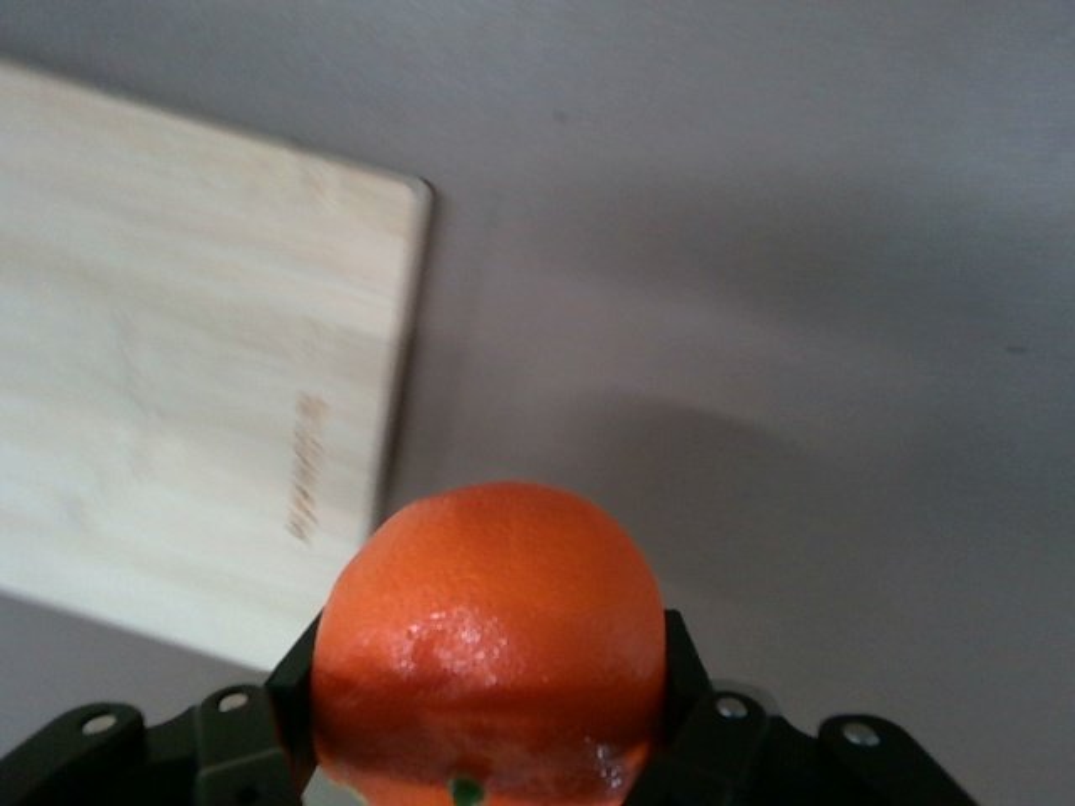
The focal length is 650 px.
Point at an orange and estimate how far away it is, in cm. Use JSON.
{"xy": [491, 647], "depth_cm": 11.3}
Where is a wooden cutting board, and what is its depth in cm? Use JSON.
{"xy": [207, 281], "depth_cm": 22.7}
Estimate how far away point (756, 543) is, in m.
0.258
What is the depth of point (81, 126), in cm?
21.0
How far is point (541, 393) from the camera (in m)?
0.243
